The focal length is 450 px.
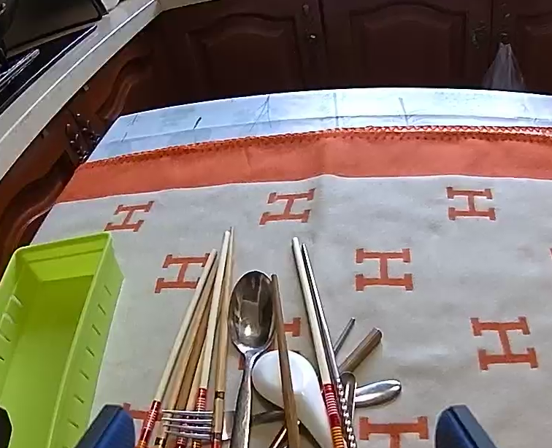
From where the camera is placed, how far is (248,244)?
401 millimetres

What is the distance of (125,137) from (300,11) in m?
0.501

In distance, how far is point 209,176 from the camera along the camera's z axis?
0.488 metres

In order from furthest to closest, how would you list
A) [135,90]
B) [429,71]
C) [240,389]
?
[429,71] > [135,90] > [240,389]

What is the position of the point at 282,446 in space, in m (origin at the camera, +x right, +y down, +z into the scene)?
(0.004, 0.142, 0.261)

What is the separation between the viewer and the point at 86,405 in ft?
0.974

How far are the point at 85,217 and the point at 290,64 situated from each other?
648mm

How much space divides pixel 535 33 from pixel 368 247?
30.78 inches

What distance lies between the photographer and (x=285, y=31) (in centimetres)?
91.7

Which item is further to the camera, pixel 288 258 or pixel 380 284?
pixel 288 258

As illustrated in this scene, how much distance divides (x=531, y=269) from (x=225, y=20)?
834 mm

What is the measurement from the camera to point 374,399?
0.894ft

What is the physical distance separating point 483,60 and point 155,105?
28.48 inches

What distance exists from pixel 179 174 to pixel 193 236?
11.1 cm

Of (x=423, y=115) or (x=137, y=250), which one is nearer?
(x=137, y=250)

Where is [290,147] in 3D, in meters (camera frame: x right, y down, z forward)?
(0.017, -0.087, 0.500)

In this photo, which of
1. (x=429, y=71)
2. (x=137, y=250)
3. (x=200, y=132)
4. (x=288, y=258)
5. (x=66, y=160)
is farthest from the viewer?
(x=429, y=71)

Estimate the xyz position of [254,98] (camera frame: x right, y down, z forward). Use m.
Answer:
(-0.031, -0.180, 0.618)

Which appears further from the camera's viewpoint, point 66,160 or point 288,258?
point 66,160

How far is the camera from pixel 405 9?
0.838 metres

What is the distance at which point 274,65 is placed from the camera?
38.47 inches

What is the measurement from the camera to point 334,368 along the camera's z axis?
11.11 inches

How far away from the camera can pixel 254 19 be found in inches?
35.73
